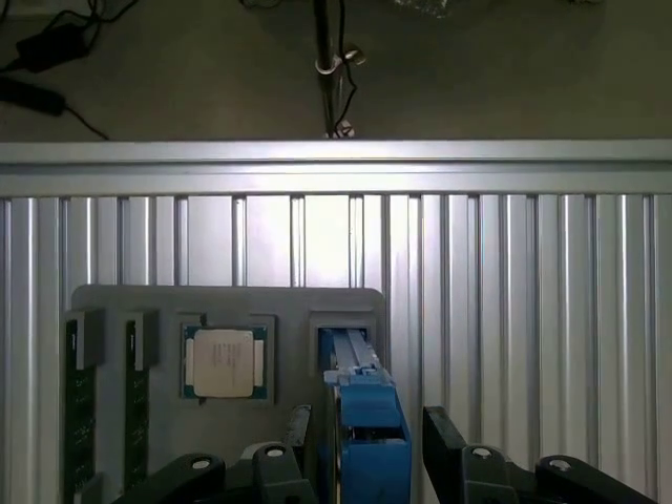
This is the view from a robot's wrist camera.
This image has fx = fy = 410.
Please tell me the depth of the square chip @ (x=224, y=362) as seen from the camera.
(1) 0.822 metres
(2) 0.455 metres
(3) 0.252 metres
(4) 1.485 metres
(3) 0.252 metres
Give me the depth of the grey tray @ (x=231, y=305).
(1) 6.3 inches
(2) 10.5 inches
(2) 10.5 inches
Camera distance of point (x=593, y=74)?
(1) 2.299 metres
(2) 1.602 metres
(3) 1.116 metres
(3) 1.116 metres
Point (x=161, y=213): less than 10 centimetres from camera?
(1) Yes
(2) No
(2) No
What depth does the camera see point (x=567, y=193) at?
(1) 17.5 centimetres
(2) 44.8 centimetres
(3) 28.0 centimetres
(3) 28.0 centimetres
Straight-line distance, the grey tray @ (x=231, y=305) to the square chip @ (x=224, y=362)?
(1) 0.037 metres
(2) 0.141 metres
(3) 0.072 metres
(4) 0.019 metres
(1) 0.037 metres
